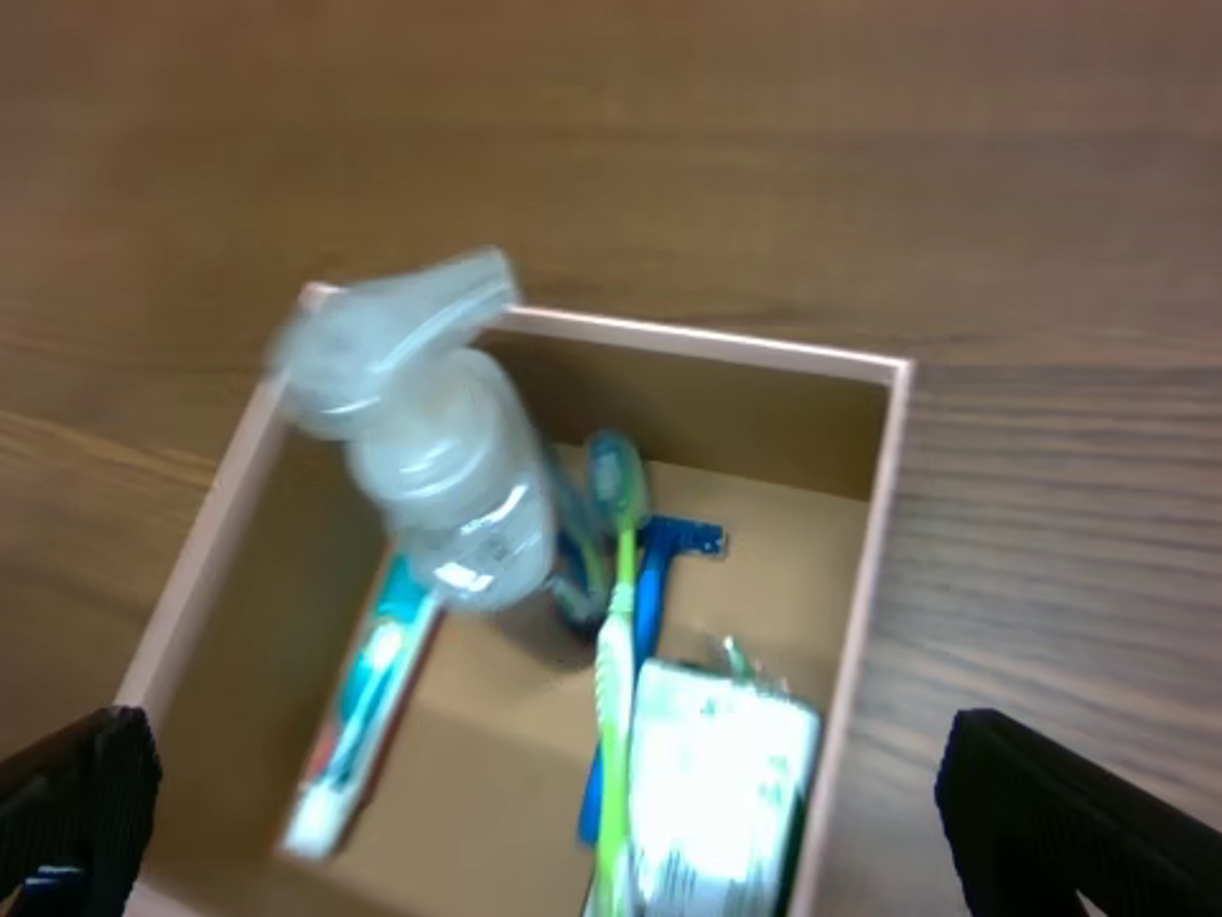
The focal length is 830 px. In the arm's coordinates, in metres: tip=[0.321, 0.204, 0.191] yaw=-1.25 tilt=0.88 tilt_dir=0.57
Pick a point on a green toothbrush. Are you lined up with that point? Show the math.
Green toothbrush: at (612, 457)
Spot straight below the gripper: (696, 797)
Gap right in the image ≈ -0.023 m
Gap up in the image ≈ 0.112 m
Image right, in the arm's axes = (cos(yaw), sin(yaw)) = (cos(-1.25), sin(-1.25)) = (0.315, -0.949)
Image up, in the arm's axes = (-sin(yaw), cos(yaw)) = (0.949, 0.315)
Move = gap right * image right + gap up * image up = -0.023 * (0.315, -0.949) + 0.112 * (0.949, 0.315) = (0.099, 0.057) m
Target = tip + move = (0.321, 0.204) + (0.099, 0.057) = (0.420, 0.261) m
Distance to move = sqrt(0.099^2 + 0.057^2) = 0.114 m
Lined up (within 0.02 m)? 0.114 >= 0.02, so no
